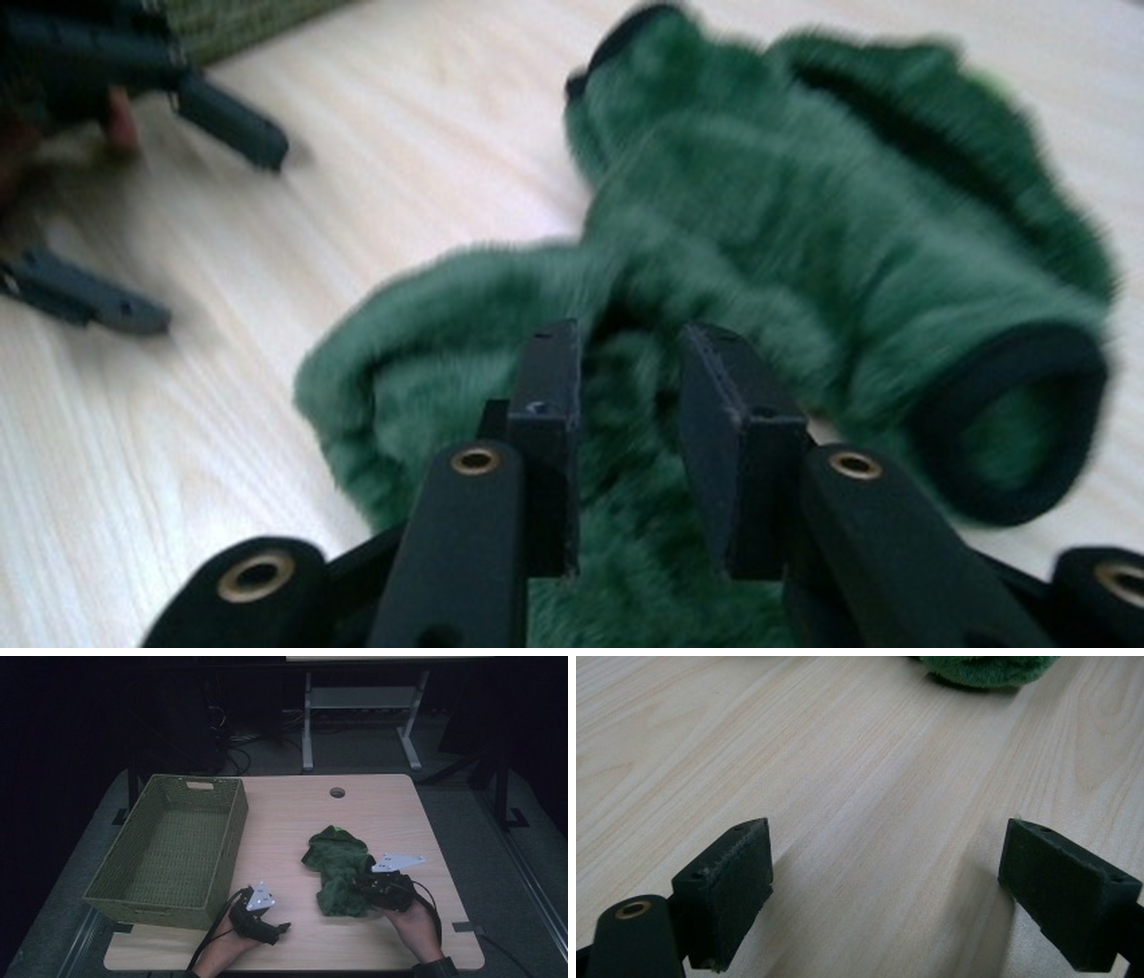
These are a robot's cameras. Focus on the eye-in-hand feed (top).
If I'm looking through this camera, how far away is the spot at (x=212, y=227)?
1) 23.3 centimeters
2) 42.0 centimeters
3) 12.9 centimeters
1) 23.3 centimeters

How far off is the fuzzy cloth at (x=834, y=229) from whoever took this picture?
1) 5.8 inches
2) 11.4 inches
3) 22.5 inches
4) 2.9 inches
1) 5.8 inches

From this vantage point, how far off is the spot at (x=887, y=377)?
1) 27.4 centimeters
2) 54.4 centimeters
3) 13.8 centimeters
3) 13.8 centimeters

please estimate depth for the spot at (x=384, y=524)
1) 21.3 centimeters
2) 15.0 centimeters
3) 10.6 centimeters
2) 15.0 centimeters

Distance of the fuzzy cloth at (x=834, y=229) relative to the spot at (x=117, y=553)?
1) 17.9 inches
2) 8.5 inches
2) 8.5 inches

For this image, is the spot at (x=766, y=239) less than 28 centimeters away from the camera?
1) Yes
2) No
1) Yes

